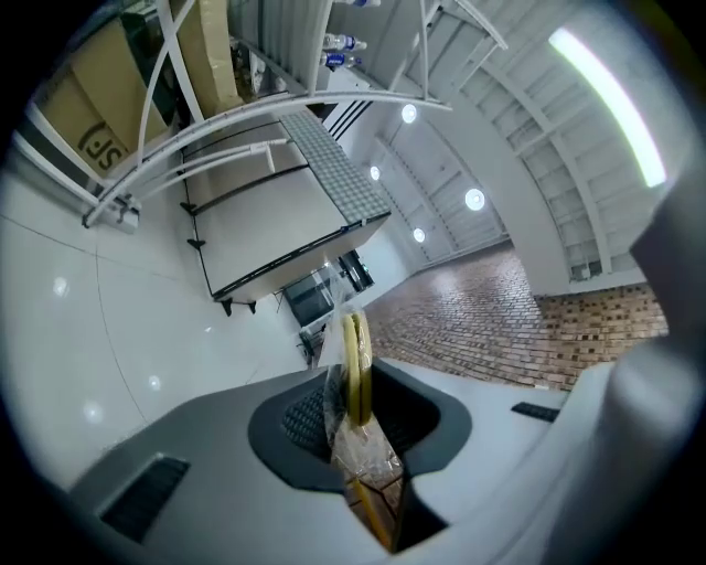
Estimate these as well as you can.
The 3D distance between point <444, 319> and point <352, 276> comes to 449.8 centimeters.
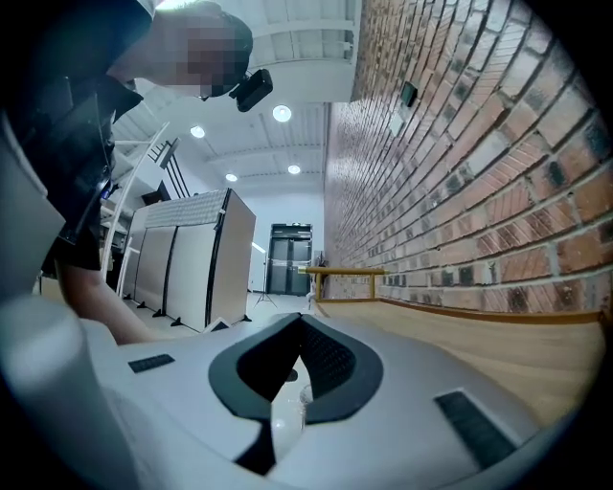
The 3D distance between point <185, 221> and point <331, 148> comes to 331.0 centimeters.
